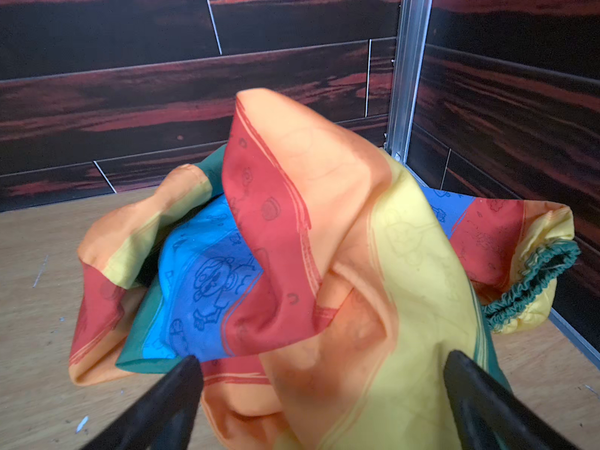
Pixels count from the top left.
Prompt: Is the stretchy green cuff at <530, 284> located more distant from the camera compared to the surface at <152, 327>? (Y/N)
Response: N

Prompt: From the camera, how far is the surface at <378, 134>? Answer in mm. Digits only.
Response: 471

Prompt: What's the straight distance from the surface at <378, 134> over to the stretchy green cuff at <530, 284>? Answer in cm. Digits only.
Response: 37.8

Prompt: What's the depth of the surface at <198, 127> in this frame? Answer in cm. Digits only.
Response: 41.0

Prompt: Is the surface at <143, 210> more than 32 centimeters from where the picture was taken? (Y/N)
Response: N

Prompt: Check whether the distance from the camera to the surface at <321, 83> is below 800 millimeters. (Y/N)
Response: Y

